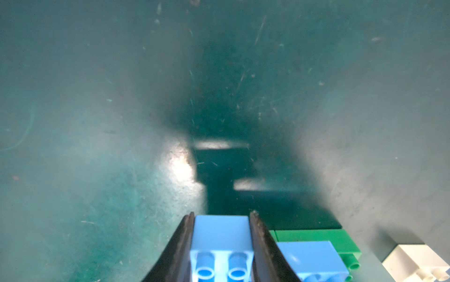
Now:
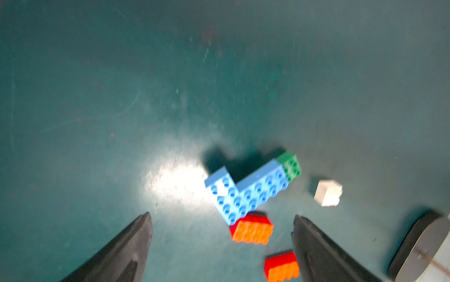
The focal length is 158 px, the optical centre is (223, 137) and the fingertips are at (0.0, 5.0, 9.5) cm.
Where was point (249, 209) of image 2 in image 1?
out of view
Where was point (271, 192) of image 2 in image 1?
out of view
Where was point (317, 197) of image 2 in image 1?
[391, 268]
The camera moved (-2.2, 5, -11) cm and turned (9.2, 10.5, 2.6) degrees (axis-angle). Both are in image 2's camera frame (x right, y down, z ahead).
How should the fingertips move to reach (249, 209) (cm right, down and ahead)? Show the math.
Match in image 1: out of view, so can't triangulate
Depth ~ 20.4 cm
Right of the camera ~ 3.3 cm
Down from the camera ~ 8.7 cm
From the fingertips = (right, down, depth) - fingertips = (3.3, 8.7, 20.4) - (0.0, 5.0, 9.5) = (3.3, 3.7, 10.9) cm
Between the fingers? no
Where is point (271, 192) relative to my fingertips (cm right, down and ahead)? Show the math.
Match in image 1: out of view, so can't triangulate
Depth ~ 20.3 cm
Right of the camera ~ 6.3 cm
Down from the camera ~ 6.6 cm
From the fingertips = (right, down, depth) - fingertips = (6.3, 6.6, 20.3) - (0.0, 5.0, 9.5) = (6.3, 1.6, 10.8) cm
Between the fingers? no
